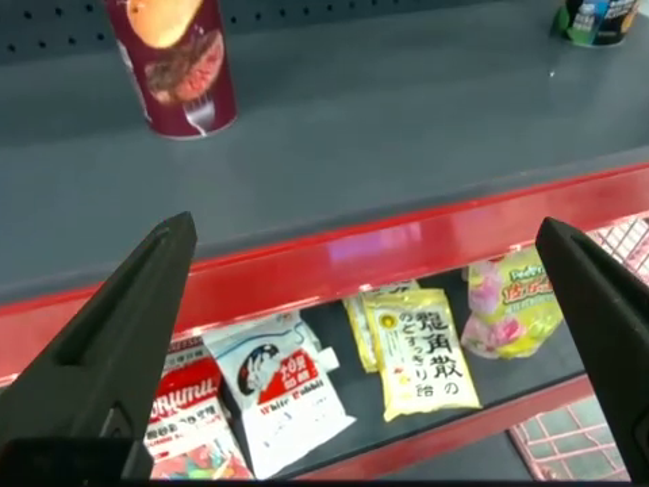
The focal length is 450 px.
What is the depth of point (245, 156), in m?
0.294
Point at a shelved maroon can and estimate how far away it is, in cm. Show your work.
Location: (181, 68)
Endpoints: (130, 72), (225, 57)
Apparent size = √((225 - 130)² + (72 - 57)²) = 96 px
Real size ≈ 6.2 cm
Distance = focal length · real size / apparent size = 450 · 6.2 / 96 = 29.1 cm
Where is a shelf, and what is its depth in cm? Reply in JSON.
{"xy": [376, 250], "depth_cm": 25.5}
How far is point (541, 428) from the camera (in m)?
0.958
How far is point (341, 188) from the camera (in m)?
0.267
